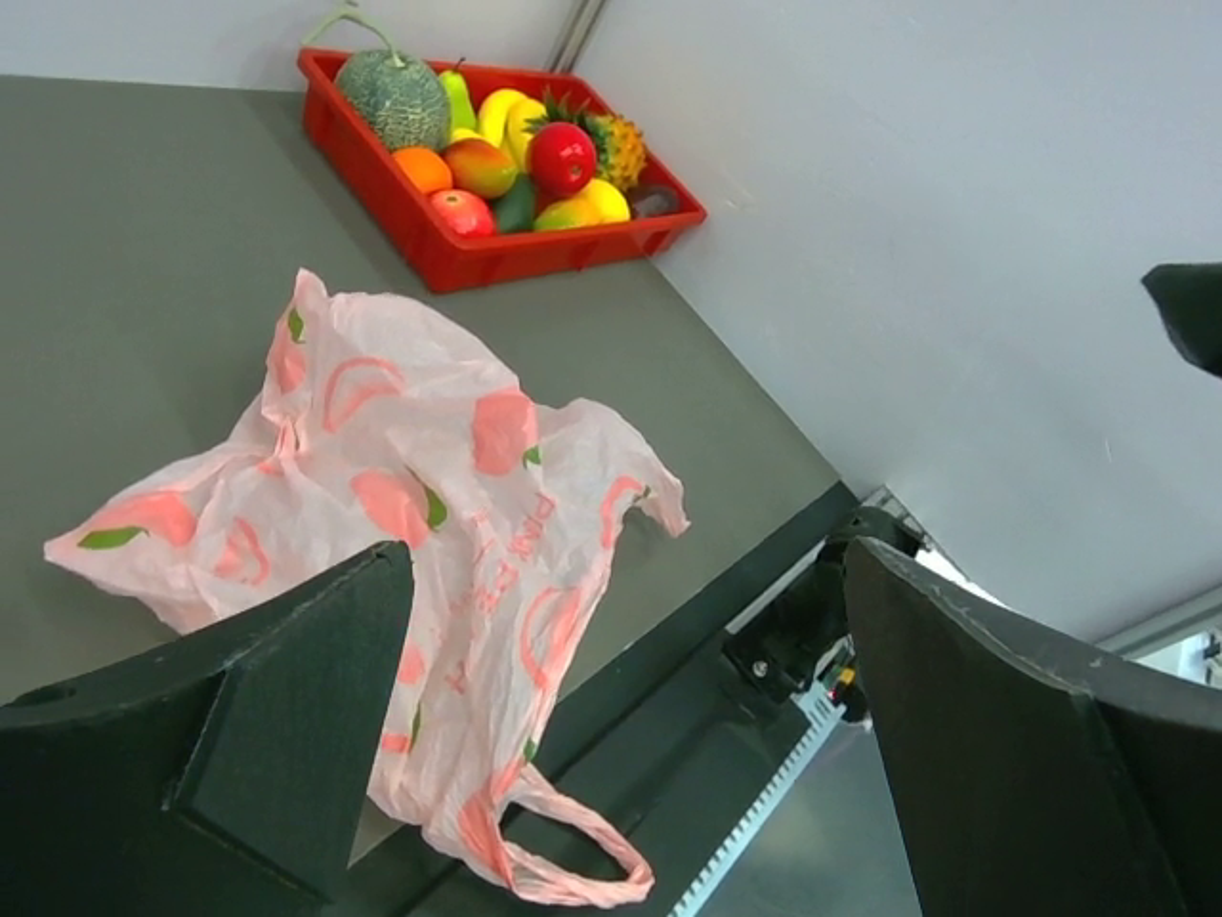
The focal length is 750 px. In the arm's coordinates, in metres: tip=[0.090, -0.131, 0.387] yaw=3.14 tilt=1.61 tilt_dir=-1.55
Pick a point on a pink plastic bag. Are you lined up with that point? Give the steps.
Pink plastic bag: at (421, 518)
Where the gripper would land if it went straight down: (289, 914)
Error right in the picture ≈ 0.003 m
Error up in the picture ≈ 0.195 m
Picture right, in the arm's axes = (cos(yaw), sin(yaw)) = (cos(3.14), sin(3.14)) = (-1.000, 0.002)
Picture up, in the arm's axes = (-sin(yaw), cos(yaw)) = (-0.002, -1.000)
Move = error right × picture right + error up × picture up = 0.003 × (-1.000, 0.002) + 0.195 × (-0.002, -1.000) = (-0.003, -0.195) m
New position = tip + move = (0.090, -0.131) + (-0.003, -0.195) = (0.087, -0.326) m
Length of the move = √((-0.003)² + (-0.195)²) = 0.195 m
Lined up (within 0.02 m)? 0.195 ≥ 0.02, so no
